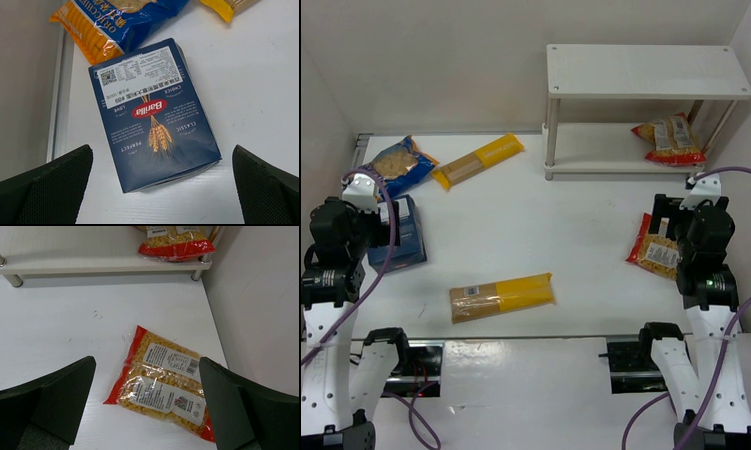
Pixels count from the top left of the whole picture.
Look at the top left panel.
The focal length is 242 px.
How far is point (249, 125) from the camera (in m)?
0.39
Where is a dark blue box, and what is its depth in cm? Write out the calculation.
Position in the image: (155, 116)
Opposite edges: (132, 53), (173, 179)
Span in pixels = sqrt((173 - 132)**2 + (179 - 53)**2) = 133 px
Real span ~ 19.4 cm
Distance from the camera = focal length * real span / span in pixels = 242 * 19.4 / 133 = 35.3 cm
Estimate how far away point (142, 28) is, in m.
0.41
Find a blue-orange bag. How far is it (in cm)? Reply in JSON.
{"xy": [127, 9], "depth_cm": 40.6}
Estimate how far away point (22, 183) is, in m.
0.09
